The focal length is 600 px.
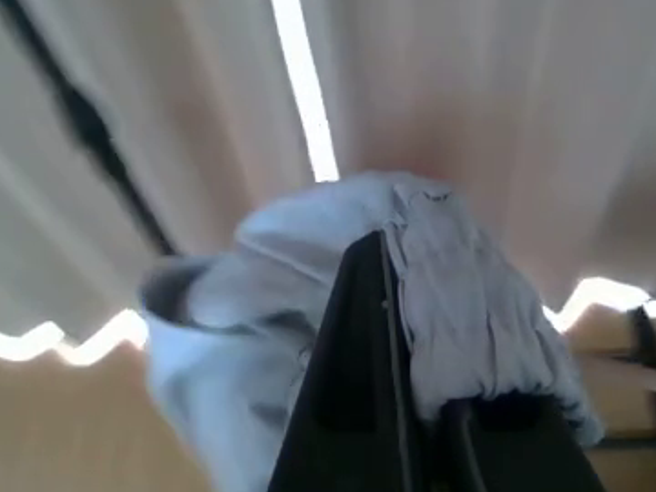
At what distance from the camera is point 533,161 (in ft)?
2.52

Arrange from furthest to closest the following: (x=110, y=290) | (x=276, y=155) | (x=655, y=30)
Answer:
(x=110, y=290) > (x=276, y=155) > (x=655, y=30)

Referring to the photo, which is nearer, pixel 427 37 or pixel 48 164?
pixel 427 37

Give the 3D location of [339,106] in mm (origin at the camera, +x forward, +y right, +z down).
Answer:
(693, 14, -161)

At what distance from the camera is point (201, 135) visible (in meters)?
0.75

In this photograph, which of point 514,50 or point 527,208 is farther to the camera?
point 527,208

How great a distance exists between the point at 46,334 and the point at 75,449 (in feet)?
0.82

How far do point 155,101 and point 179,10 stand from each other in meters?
0.14

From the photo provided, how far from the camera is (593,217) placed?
2.838ft

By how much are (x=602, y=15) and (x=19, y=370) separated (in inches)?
52.06

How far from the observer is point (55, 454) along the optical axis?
1228mm

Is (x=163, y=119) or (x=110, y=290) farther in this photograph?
(x=110, y=290)

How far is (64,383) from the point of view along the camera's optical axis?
1.30m

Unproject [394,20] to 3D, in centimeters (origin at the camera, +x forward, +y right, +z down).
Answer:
(58.3, 6.5, -21.8)

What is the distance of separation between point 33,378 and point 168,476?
0.40 metres

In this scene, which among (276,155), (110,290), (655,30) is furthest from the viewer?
(110,290)

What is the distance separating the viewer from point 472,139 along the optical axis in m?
0.74

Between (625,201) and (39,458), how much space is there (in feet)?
3.98

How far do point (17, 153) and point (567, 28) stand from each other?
26.48 inches

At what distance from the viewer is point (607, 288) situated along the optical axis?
1.05 m

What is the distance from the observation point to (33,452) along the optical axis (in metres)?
1.24

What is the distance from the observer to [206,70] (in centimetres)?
65.3

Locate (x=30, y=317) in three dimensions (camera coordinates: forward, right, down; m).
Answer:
(1.193, -0.591, 0.144)
